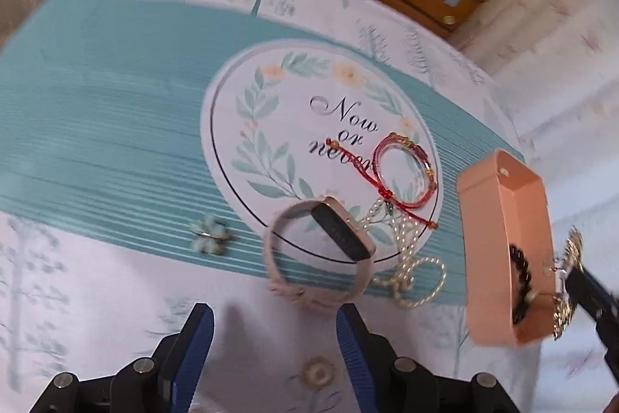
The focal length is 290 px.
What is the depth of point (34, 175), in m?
0.134
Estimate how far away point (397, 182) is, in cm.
20.9
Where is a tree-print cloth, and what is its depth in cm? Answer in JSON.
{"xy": [49, 264], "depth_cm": 12.7}
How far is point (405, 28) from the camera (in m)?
0.293
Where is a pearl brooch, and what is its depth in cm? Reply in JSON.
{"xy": [319, 372], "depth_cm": 15.6}
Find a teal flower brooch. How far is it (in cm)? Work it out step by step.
Pixel: (211, 238)
Endpoints: (194, 223), (225, 251)
Span in pixels = √((225 - 194)² + (251 - 223)²) = 42 px
Physical span ≈ 2.4 cm
Depth = focal length × physical span / span in pixels = 290 × 2.4 / 42 = 16.6 cm
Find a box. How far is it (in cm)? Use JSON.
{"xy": [491, 260], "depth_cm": 18.5}
